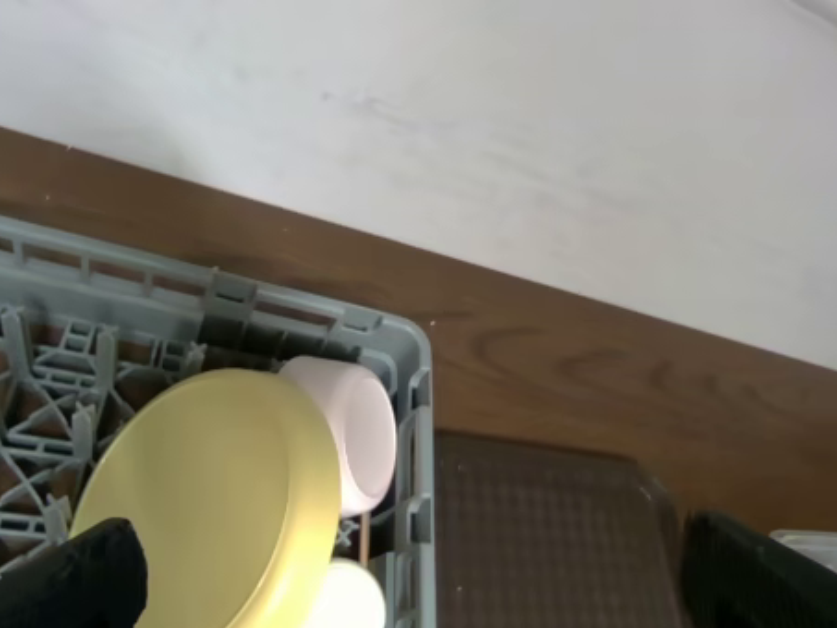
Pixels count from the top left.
lens-to-plate seen at column 207, row 508 distance: 310 millimetres
